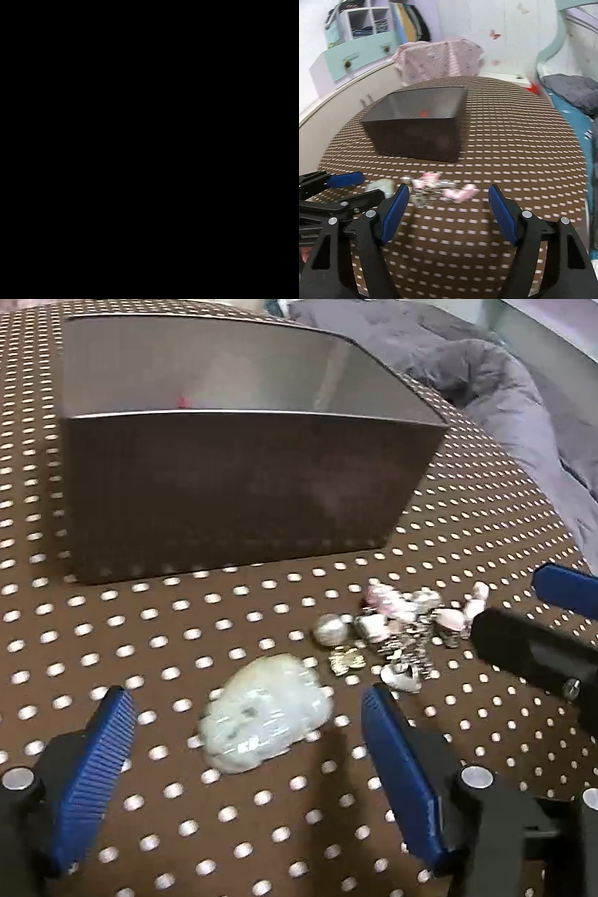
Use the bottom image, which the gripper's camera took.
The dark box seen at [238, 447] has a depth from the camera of 12.6cm.
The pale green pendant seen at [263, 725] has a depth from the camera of 12.3cm.
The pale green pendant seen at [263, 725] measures 2.8cm across.
